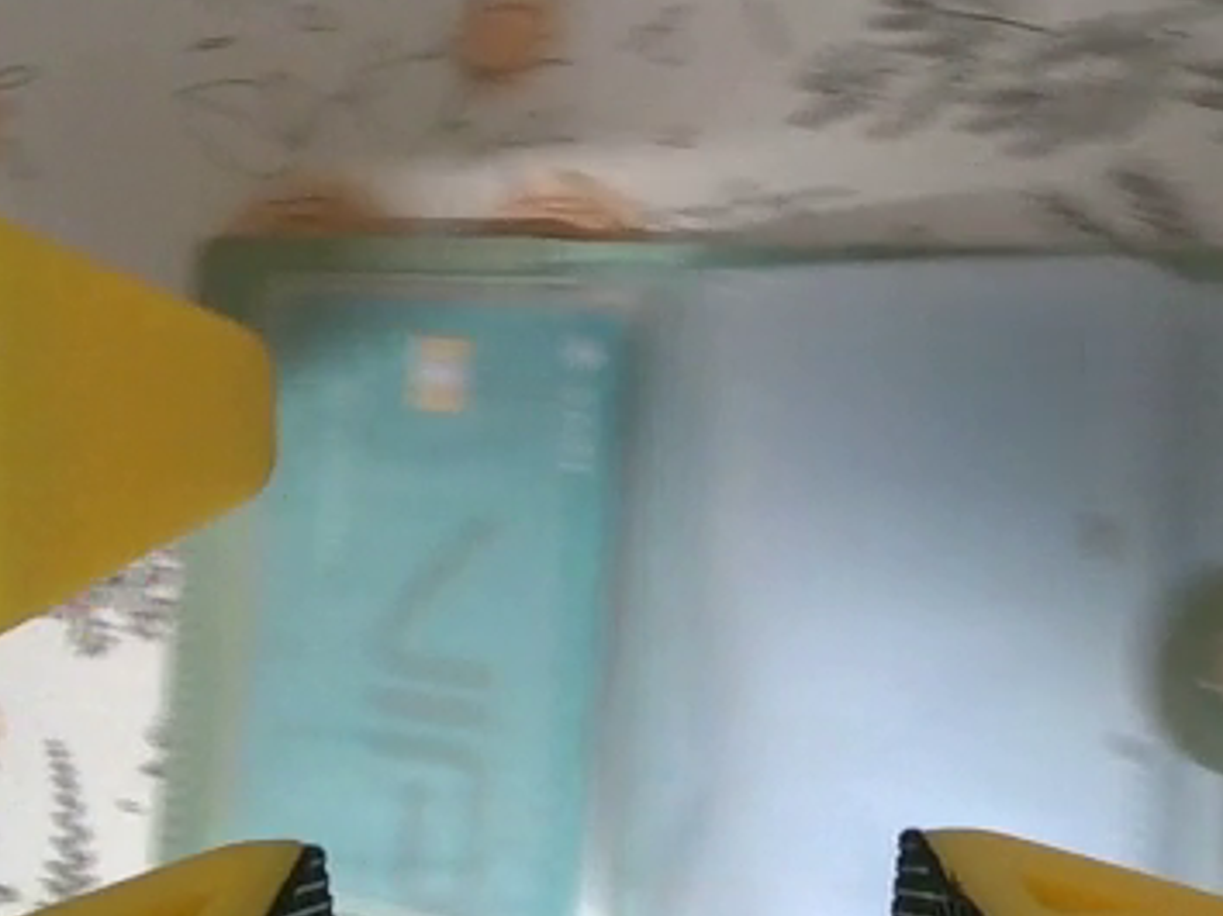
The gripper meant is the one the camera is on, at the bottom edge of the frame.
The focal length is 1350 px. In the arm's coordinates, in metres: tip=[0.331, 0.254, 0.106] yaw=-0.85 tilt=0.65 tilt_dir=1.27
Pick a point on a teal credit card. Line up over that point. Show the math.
Teal credit card: pixel (416, 737)
Spot straight below the gripper: (850, 724)
Error right in the picture ≈ -0.061 m
Error up in the picture ≈ -0.003 m
Picture right, in the arm's axes = (cos(yaw), sin(yaw)) = (cos(-0.85), sin(-0.85)) = (0.660, -0.751)
Picture up, in the arm's axes = (-sin(yaw), cos(yaw)) = (0.751, 0.660)
Move = error right × picture right + error up × picture up = -0.061 × (0.660, -0.751) + (-0.003) × (0.751, 0.660) = (-0.043, 0.044) m
New position = tip + move = (0.331, 0.254) + (-0.043, 0.044) = (0.288, 0.298) m
Distance to move = √((-0.043)² + 0.044²) = 0.062 m
Already lined up (within 0.02 m)? 0.062 ≥ 0.02, so no
